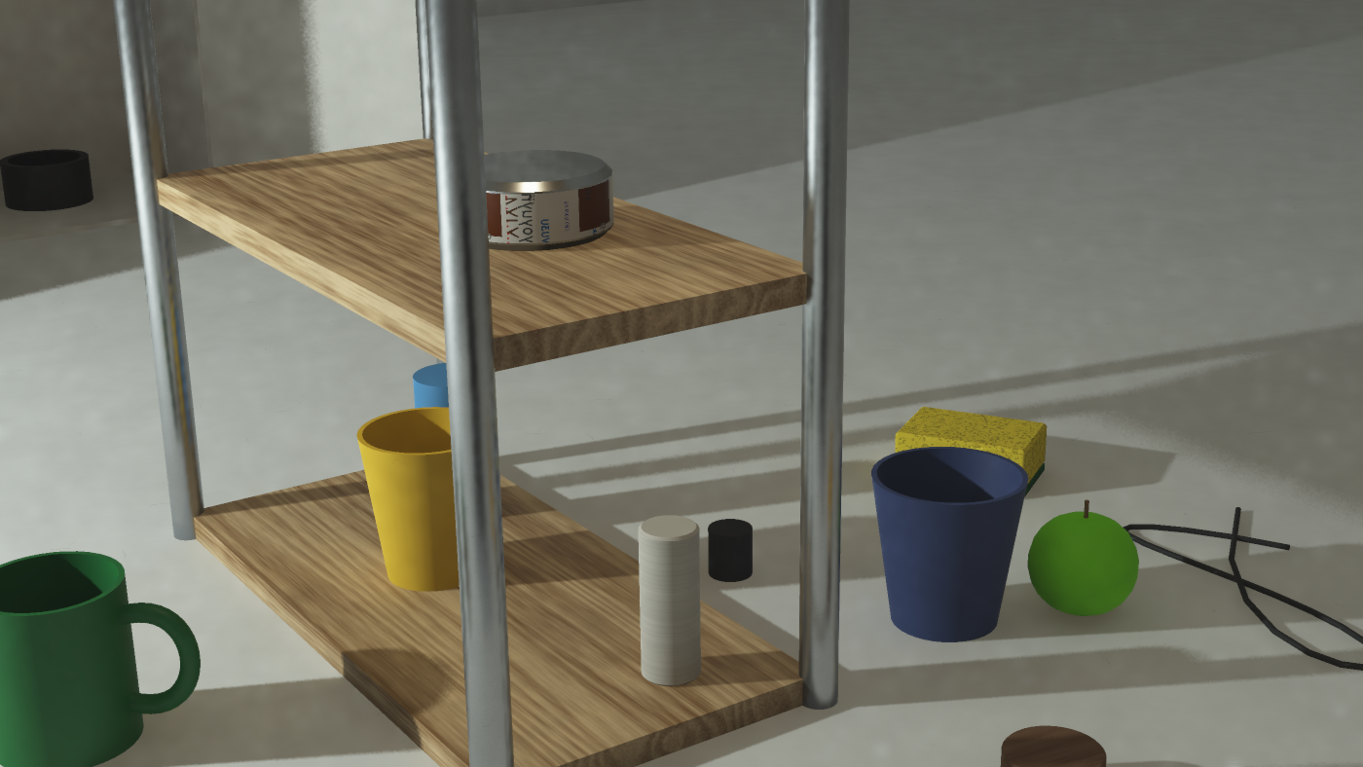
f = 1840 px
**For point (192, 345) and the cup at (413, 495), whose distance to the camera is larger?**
Point (192, 345).

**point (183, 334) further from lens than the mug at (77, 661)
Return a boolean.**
True

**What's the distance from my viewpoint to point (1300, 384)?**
1.407 meters.

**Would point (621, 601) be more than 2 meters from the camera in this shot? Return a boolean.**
False

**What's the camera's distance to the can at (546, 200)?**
0.906 meters.

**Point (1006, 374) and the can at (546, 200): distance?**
0.628 meters.

